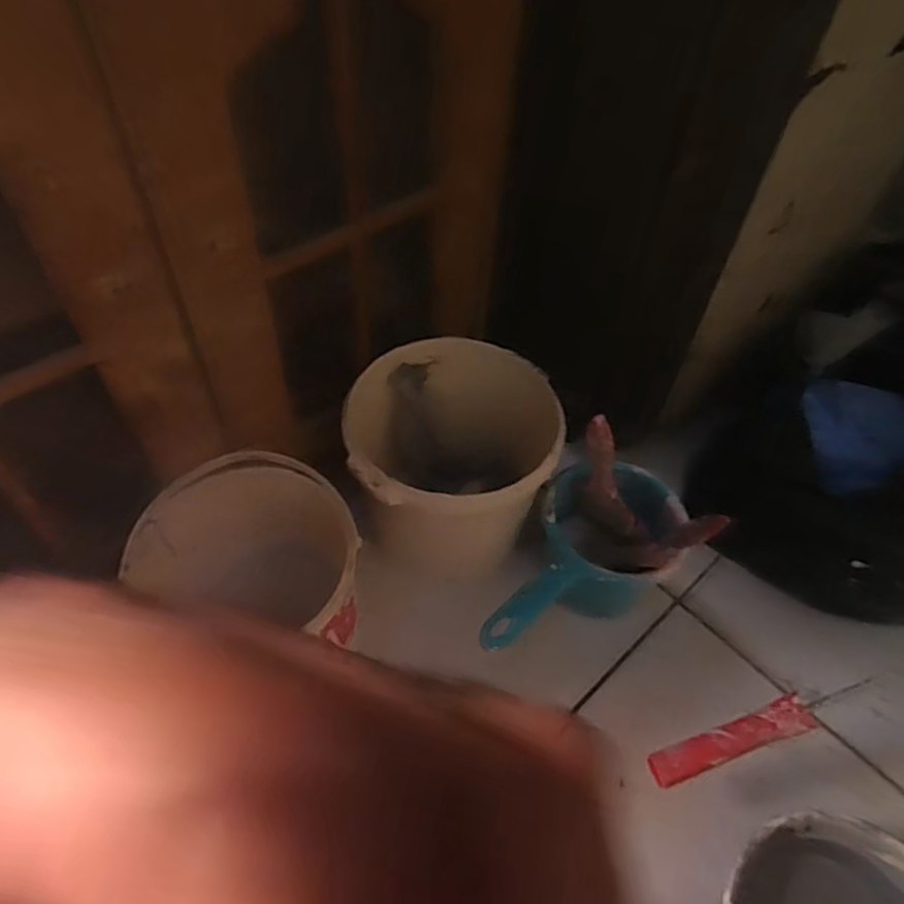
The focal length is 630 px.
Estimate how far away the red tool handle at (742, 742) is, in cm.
53.7
